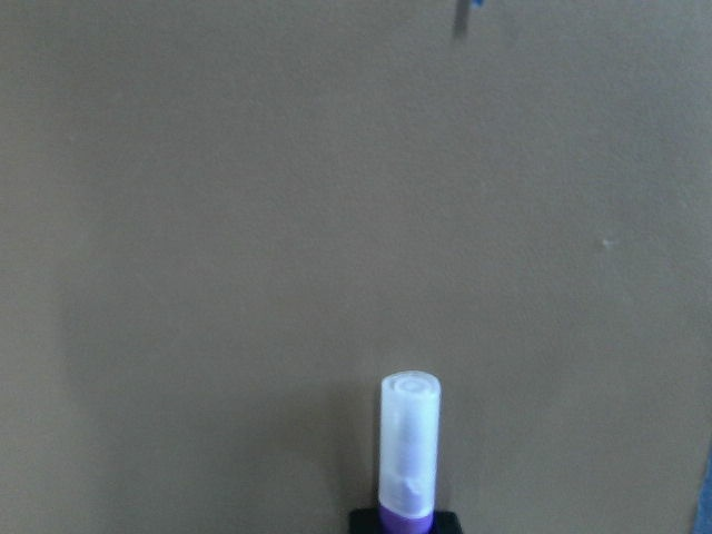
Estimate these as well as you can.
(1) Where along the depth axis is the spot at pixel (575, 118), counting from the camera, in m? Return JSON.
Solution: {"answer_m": 0.132}
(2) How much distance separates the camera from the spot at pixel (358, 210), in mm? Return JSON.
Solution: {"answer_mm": 136}
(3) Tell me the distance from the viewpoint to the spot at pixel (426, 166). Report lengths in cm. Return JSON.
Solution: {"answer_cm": 13.4}
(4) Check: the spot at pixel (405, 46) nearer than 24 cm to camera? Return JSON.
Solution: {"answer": true}
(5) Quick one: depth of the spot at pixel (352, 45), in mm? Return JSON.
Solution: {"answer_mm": 127}
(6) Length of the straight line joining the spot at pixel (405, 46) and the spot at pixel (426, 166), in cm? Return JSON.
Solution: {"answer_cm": 3.0}
